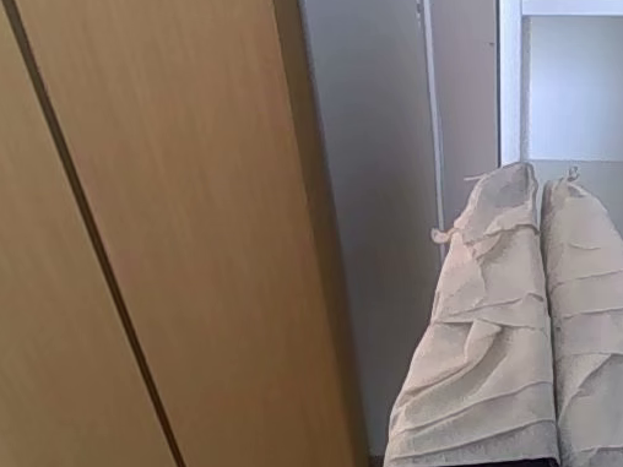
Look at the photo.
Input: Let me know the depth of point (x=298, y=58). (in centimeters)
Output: about 47.0 centimeters
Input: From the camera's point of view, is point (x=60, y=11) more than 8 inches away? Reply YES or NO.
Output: YES
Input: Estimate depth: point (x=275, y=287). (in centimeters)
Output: about 52.7 centimeters
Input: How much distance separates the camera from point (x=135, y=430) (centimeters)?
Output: about 62.1 centimeters
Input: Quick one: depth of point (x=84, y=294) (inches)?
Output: about 21.9 inches
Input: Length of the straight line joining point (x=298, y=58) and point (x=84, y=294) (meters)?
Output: about 0.217 meters
